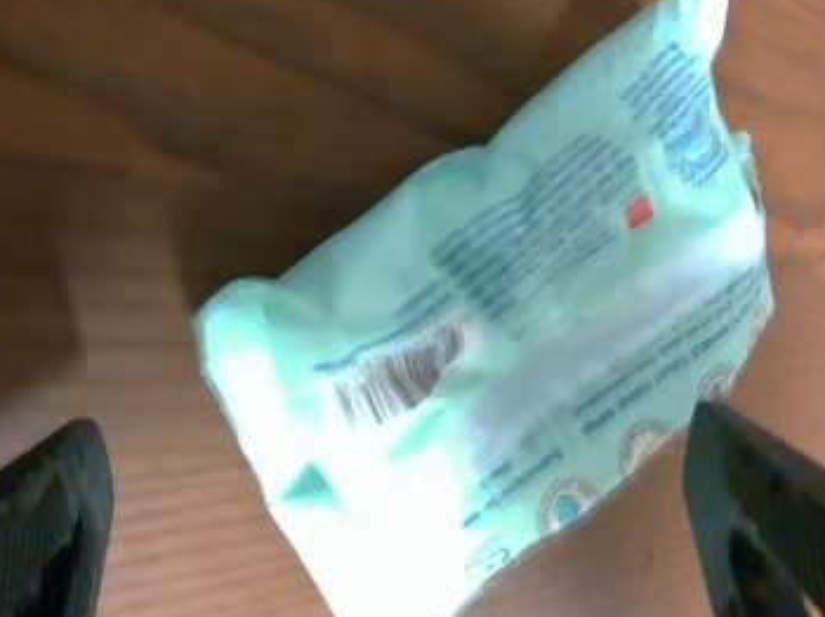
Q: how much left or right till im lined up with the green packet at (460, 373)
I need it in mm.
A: right 13
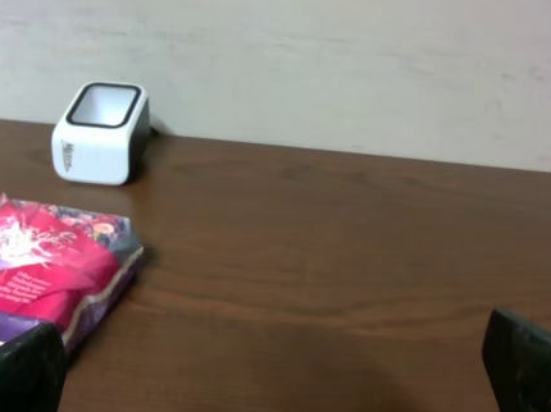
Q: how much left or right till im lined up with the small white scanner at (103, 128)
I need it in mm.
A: left 183
